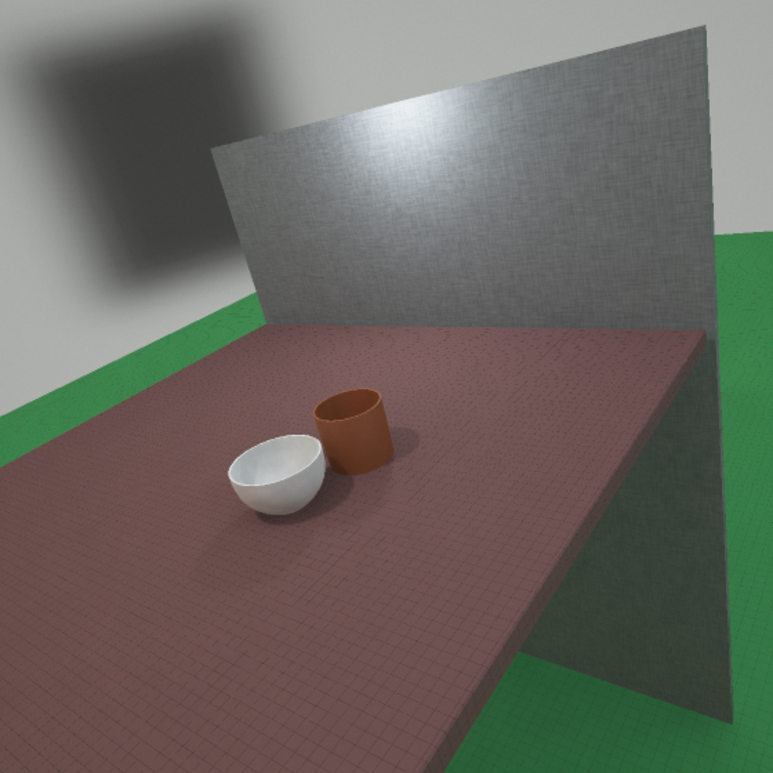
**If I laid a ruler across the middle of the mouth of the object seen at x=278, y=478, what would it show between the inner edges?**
12 centimeters

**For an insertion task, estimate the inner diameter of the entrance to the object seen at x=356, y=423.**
9 centimeters

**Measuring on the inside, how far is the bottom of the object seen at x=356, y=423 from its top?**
9 centimeters

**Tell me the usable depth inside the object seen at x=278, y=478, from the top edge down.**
6 centimeters

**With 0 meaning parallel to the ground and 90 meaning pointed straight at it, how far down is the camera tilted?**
23 deg

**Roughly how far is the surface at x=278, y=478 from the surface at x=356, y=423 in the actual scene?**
14 centimeters

